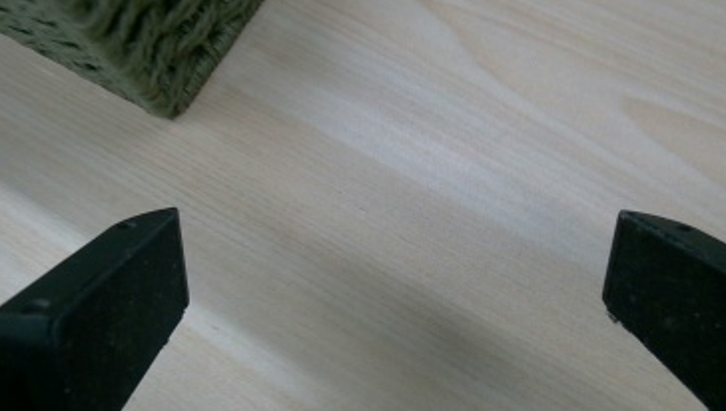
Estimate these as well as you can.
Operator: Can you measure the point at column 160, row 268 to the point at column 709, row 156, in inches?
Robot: 7.0 inches
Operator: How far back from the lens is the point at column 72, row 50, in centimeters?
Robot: 13.1 centimeters
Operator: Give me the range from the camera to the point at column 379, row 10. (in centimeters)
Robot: 16.9 centimeters
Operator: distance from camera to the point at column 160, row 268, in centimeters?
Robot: 7.8 centimeters
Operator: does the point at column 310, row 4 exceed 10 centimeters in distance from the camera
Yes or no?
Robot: Yes
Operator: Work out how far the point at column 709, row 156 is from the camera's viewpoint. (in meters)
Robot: 0.153 meters
